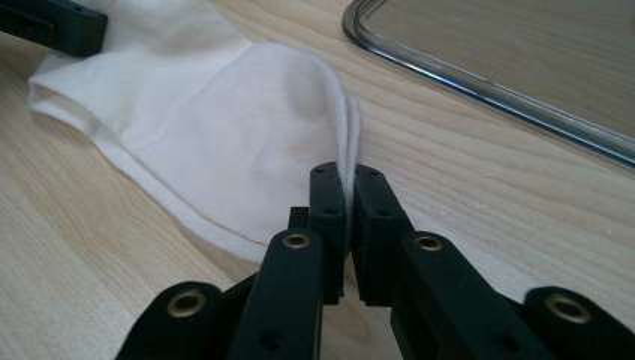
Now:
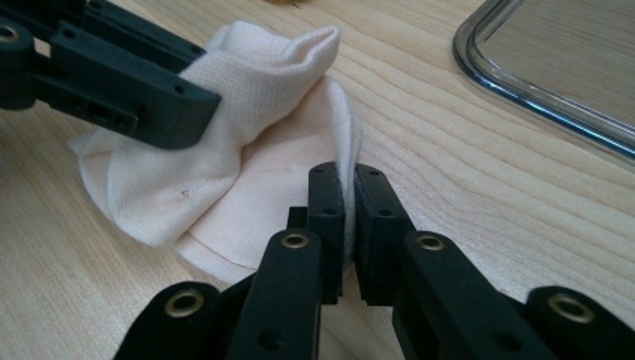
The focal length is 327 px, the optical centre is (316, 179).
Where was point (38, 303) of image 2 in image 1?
out of view
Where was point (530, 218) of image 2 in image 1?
[387, 140]
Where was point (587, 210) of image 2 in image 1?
[429, 132]
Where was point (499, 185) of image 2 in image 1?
[367, 119]
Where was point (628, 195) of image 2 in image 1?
[459, 119]
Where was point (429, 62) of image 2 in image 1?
[324, 34]
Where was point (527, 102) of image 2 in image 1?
[396, 59]
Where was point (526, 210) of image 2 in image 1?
[385, 135]
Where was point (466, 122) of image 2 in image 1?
[348, 76]
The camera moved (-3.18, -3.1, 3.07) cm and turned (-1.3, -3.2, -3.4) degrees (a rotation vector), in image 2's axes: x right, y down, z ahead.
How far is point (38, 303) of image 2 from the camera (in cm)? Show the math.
Same point in image 1: out of view, so can't triangulate
Depth ≈ 10.8 cm
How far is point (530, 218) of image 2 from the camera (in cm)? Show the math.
Same point in image 1: (387, 140)
Lens distortion: small
Without the rotation = (387, 140) rotated by (1.3, 3.2, 3.4) degrees = (409, 137)
Shift in x = 409 − 530 = -121 px
Pixels from centre = 409 − 316 = 93 px
Depth = (focal length × move right − pixels from centre × move ahead) ÷ shift = (327 × (-3.18) − 93 × 3.07) ÷ (-121) = (-1039.86 − 285.51) ÷ (-121) = -1325.37 ÷ (-121) = 11.0 cm
